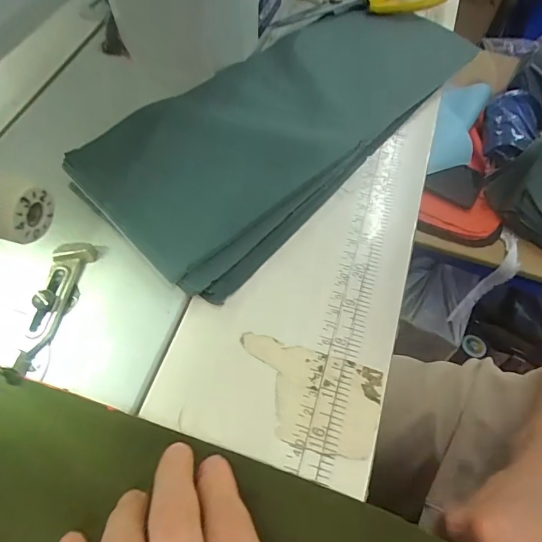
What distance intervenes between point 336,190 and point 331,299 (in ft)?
0.29

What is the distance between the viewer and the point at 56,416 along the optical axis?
208 mm

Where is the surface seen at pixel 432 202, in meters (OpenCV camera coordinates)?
(0.218, -0.092, 0.563)

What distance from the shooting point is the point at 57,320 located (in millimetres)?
239

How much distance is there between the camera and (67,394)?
0.22 m

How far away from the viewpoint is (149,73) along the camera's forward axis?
359 millimetres

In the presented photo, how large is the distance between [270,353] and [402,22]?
0.34m

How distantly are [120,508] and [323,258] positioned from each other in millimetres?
172

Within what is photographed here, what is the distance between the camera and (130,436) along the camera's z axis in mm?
206

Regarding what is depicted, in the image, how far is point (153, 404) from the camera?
22.0 cm

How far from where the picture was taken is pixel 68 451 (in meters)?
0.20

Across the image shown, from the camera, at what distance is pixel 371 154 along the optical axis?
0.32 meters

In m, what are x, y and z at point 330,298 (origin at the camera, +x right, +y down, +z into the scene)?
(0.036, 0.017, 0.255)

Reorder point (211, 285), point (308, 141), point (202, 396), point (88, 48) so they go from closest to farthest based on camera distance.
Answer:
1. point (202, 396)
2. point (211, 285)
3. point (308, 141)
4. point (88, 48)

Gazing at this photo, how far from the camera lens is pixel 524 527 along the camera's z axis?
201mm

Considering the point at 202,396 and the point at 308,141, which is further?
the point at 308,141

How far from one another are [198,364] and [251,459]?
0.191ft

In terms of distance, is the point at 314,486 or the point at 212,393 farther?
the point at 212,393

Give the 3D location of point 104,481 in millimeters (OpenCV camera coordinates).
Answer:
(-77, 97, 193)

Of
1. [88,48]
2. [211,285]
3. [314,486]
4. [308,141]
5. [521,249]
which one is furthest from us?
[521,249]

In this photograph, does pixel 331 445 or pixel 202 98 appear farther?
pixel 202 98

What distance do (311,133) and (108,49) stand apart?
190 mm

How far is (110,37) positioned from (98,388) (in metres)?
0.28
